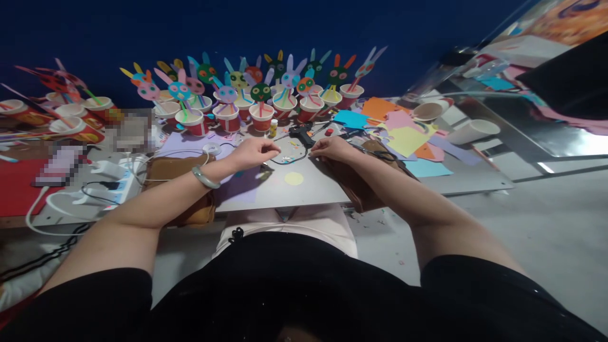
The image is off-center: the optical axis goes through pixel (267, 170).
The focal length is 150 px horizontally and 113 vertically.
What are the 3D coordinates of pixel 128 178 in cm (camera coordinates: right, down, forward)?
(-33.6, 2.7, 36.6)

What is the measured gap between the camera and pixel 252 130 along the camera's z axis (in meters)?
0.491

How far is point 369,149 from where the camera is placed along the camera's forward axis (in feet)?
1.311

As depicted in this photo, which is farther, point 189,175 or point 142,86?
point 142,86

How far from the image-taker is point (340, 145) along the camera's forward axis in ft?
1.145

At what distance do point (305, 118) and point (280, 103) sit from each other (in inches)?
3.98

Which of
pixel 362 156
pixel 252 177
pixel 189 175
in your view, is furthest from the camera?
pixel 252 177

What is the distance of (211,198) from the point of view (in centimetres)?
35.3

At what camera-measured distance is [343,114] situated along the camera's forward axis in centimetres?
52.0

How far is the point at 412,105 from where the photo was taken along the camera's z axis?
1.809 feet

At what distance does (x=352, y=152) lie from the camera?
0.330 metres

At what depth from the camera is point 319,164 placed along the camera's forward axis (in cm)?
41.8

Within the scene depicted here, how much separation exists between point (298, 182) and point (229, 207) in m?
0.193

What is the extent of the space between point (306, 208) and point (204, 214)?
0.394 m

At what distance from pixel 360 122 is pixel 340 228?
459 mm

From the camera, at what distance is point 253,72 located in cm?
43.3

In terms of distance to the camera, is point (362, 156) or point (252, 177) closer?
point (362, 156)

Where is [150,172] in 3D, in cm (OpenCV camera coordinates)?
(-28.8, 0.8, 37.2)

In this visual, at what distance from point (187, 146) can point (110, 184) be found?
0.691ft

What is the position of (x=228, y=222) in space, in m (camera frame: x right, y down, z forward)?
(-0.132, 0.236, 0.513)

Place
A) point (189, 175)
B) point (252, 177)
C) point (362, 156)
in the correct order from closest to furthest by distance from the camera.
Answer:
point (189, 175)
point (362, 156)
point (252, 177)

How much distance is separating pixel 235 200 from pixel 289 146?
10.15 inches
